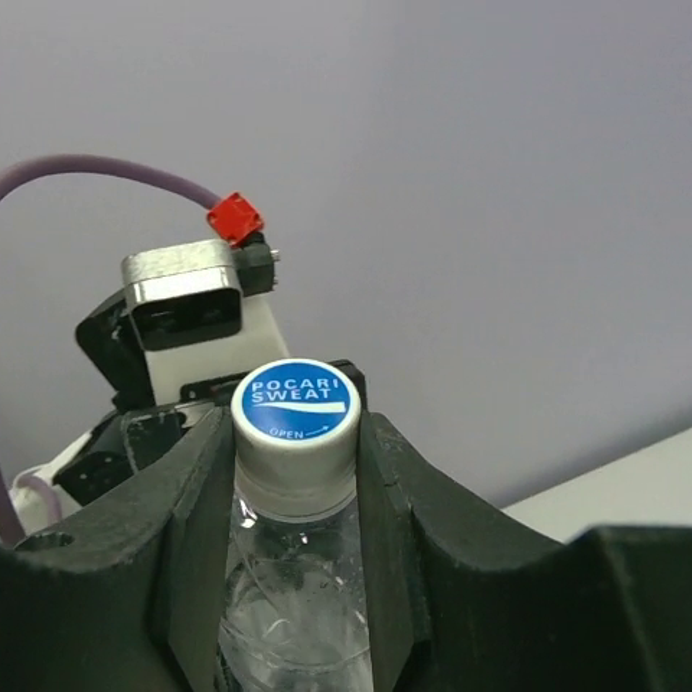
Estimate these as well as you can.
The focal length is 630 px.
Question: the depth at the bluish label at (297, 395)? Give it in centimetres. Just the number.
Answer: 13.8

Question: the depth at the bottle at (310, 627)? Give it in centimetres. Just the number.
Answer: 16.6

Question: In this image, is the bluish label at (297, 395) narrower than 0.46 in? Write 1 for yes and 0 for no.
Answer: 0

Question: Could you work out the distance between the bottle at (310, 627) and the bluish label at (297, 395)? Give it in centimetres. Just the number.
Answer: 7.0

